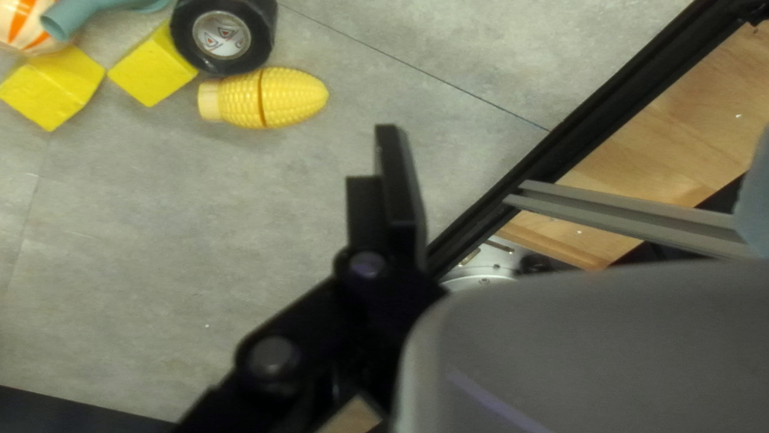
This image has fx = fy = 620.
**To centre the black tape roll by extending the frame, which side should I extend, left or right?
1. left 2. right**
1

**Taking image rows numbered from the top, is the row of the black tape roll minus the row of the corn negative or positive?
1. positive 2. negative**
2

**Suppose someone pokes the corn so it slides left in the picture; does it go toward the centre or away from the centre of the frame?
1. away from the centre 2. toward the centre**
1

